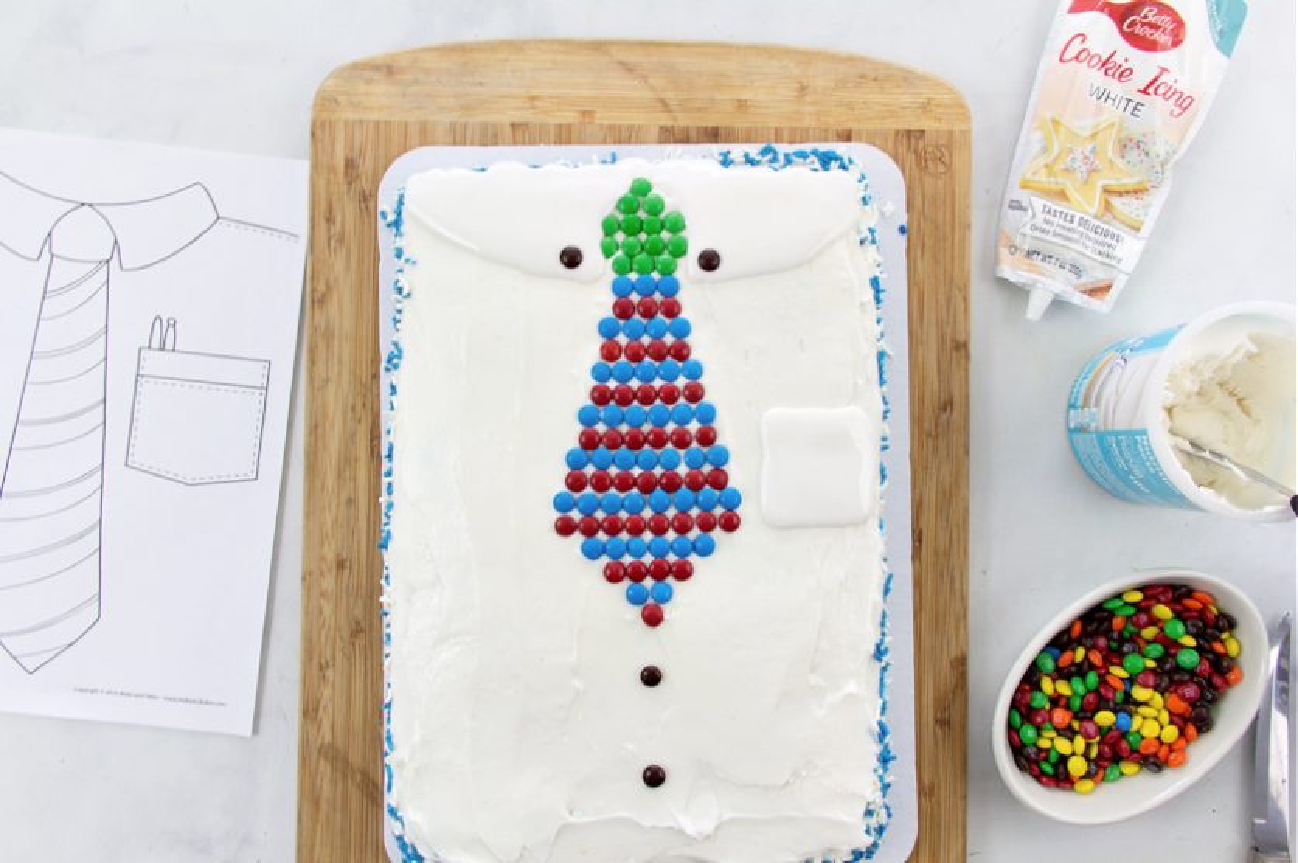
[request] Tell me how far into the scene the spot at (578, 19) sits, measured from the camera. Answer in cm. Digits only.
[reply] 74.9
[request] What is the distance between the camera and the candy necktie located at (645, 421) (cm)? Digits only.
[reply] 64.4
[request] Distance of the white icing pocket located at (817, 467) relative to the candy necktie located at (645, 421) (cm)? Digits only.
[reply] 8.5
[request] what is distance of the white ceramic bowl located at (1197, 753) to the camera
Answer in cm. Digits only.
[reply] 69.0
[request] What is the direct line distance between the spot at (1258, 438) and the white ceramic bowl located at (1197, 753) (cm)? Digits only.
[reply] 16.4
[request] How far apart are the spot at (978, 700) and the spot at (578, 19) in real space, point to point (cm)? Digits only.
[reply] 43.4
